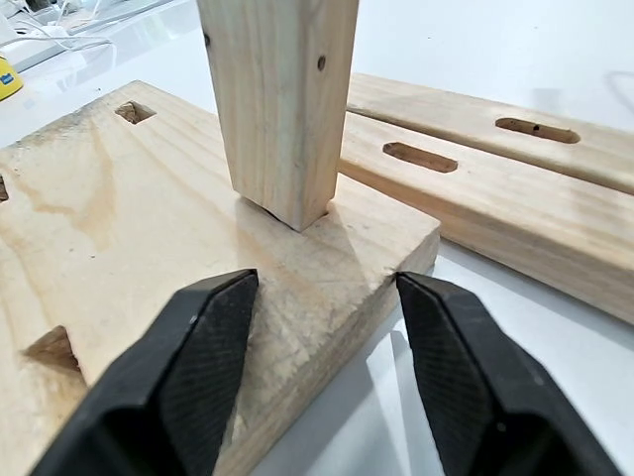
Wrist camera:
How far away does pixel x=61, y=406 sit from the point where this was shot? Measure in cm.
It's about 8.1 centimeters away.

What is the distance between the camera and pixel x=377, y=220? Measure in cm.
That's 10.5 centimeters.

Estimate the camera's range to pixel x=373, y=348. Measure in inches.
Approximately 4.0 inches.

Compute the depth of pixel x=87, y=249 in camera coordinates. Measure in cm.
About 11.6 centimeters from the camera.

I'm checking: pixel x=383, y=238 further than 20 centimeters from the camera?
no

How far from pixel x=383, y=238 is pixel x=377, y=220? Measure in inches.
About 0.3 inches apart.

